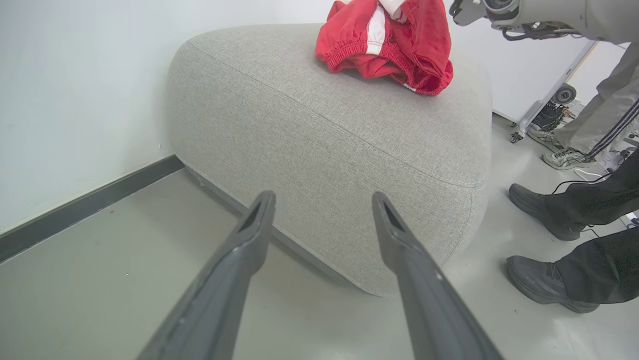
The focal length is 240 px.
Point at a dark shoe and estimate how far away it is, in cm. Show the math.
Position in the image: (535, 275)
Opposite edges: (547, 303), (556, 267)
Apparent size = √((556 − 547)² + (303 − 267)²) = 37 px
Actual size ≈ 9.4 cm
Depth = focal length × actual size ÷ apparent size = 240 × 9.4 ÷ 37 = 61.0 cm
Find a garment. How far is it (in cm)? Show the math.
Position in the image: (393, 43)
Opposite edges: (316, 47), (450, 47)
Apparent size = 450 − 316 = 134 px
Actual size ≈ 19.6 cm
Depth = focal length × actual size ÷ apparent size = 240 × 19.6 ÷ 134 = 35.1 cm
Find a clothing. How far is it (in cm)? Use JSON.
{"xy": [586, 201], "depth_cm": 71.3}
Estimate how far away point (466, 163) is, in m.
0.311
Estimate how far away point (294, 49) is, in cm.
38.3
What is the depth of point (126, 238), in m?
0.450
